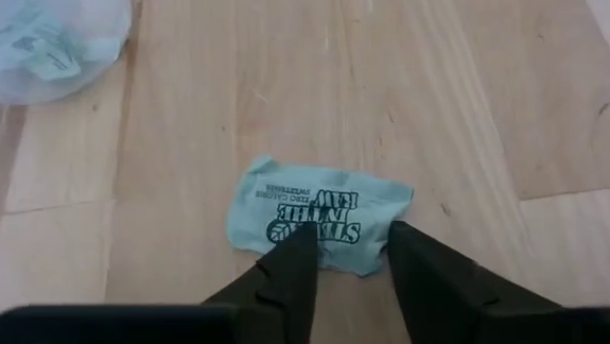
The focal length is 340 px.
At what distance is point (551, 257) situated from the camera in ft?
0.32

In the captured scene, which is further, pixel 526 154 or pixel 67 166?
pixel 67 166

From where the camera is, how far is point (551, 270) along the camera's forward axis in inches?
3.73

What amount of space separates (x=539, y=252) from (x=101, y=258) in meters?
0.14

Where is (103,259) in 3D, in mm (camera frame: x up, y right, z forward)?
(-30, -69, 119)

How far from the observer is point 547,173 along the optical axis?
0.10m

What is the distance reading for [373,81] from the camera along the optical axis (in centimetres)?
12.6

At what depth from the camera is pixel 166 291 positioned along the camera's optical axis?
0.11 meters

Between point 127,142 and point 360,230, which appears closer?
point 360,230

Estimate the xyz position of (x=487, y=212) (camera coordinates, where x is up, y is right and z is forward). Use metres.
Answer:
(-0.013, 0.057, 0.103)

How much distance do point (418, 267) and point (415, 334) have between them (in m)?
0.02

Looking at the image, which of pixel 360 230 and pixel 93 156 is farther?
pixel 93 156

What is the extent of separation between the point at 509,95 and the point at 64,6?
0.18 metres

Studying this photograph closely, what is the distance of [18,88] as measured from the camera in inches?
6.03

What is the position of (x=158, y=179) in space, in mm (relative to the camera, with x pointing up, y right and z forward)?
(-3, -53, 127)

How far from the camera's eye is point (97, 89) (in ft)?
0.48

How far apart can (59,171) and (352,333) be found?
0.12 m

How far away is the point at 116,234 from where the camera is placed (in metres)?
0.12

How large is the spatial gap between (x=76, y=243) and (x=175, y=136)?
0.05 metres

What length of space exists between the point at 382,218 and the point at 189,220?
0.214 feet

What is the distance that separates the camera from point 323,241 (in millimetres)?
107
